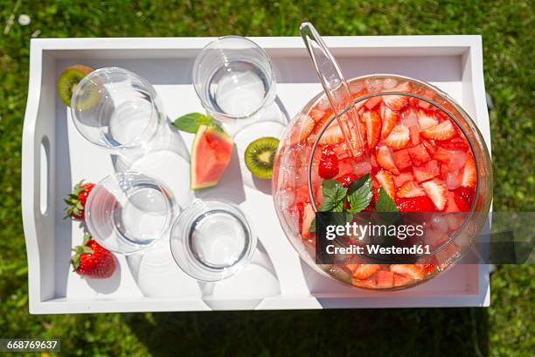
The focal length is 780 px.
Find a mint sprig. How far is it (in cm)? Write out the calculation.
Position in the image: (194, 122)
Edges: (173, 123), (218, 122)
Apparent size = sqrt((218 - 173)**2 + (123 - 122)**2) = 45 px
Actual size ~ 4.8 cm
Depth = focal length * actual size / apparent size = 780 * 4.8 / 45 = 83.2 cm
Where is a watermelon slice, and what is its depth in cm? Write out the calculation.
Position in the image: (210, 156)
Edges: (202, 187), (217, 128)
Apparent size = sqrt((217 - 202)**2 + (187 - 128)**2) = 61 px
Actual size ~ 6.3 cm
Depth = focal length * actual size / apparent size = 780 * 6.3 / 61 = 80.6 cm
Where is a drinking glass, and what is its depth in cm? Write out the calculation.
Position in the image: (117, 110)
Edges: (74, 88), (161, 132)
Apparent size = sqrt((161 - 74)**2 + (132 - 88)**2) = 97 px
Actual size ~ 10.1 cm
Depth = focal length * actual size / apparent size = 780 * 10.1 / 97 = 81.2 cm
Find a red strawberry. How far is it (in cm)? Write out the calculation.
Position in the image: (93, 260)
Edges: (74, 248), (113, 273)
Apparent size = sqrt((113 - 74)**2 + (273 - 248)**2) = 46 px
Actual size ~ 4.7 cm
Depth = focal length * actual size / apparent size = 780 * 4.7 / 46 = 79.7 cm
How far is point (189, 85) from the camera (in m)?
0.819
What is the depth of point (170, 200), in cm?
80.7
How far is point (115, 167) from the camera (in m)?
0.821
